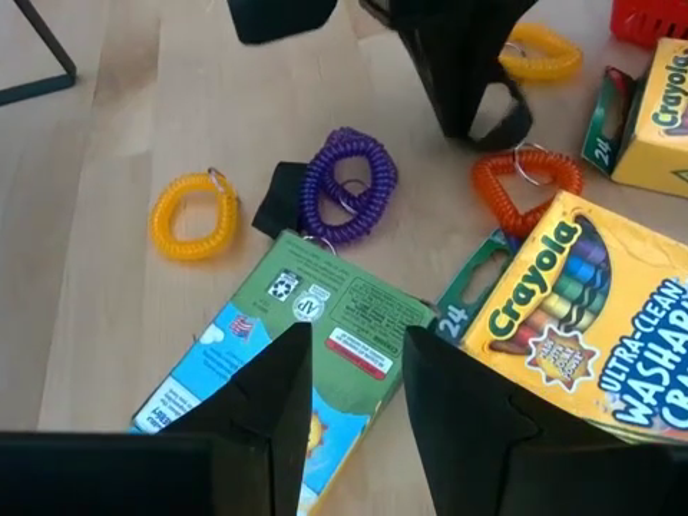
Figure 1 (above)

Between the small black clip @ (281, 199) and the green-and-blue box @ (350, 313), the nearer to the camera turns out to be the green-and-blue box.
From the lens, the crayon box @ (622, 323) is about 166 millimeters away.
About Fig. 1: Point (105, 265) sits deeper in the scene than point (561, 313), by 69 millimeters.
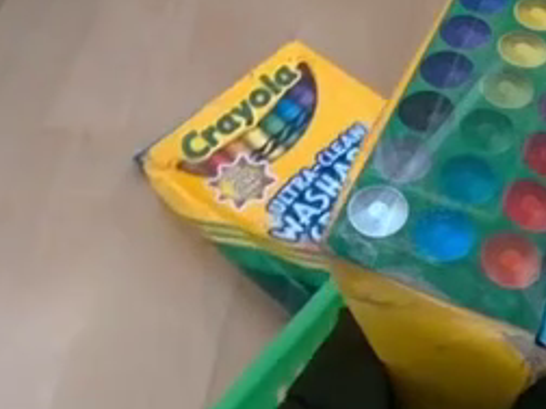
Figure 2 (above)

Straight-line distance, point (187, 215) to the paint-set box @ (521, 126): 177 millimeters.
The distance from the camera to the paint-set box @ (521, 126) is 85 millimeters.
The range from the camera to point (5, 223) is 279 millimeters.
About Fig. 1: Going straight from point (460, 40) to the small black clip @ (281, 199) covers 107 millimeters.
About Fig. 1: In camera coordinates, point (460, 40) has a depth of 203 millimeters.
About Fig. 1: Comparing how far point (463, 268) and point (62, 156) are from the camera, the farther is point (62, 156).
